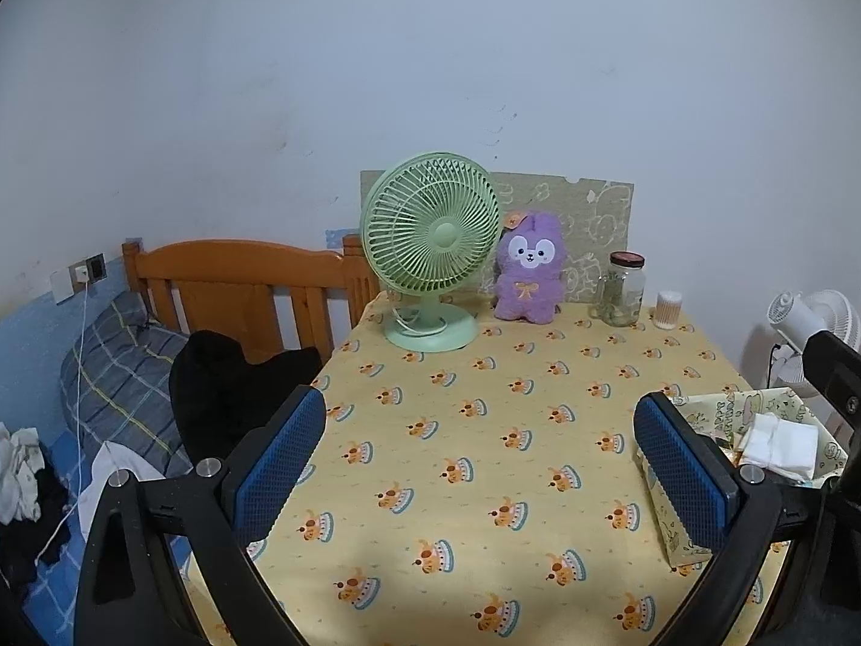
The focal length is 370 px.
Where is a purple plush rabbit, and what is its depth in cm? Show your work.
Position in the image: (532, 253)
Edge pixels: (528, 320), (532, 212)
Span in the image = sqrt((532 - 528)^2 + (320 - 212)^2) = 108 px
True span: about 22.0 cm
Depth = focal length * true span / span in the image = 370 * 22.0 / 108 = 75.4 cm
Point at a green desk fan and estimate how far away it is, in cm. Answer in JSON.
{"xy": [431, 212], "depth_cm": 50.5}
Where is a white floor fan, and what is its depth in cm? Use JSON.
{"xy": [798, 316], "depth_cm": 61.6}
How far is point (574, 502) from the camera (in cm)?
32.5
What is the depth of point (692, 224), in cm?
74.9
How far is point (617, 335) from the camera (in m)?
0.675
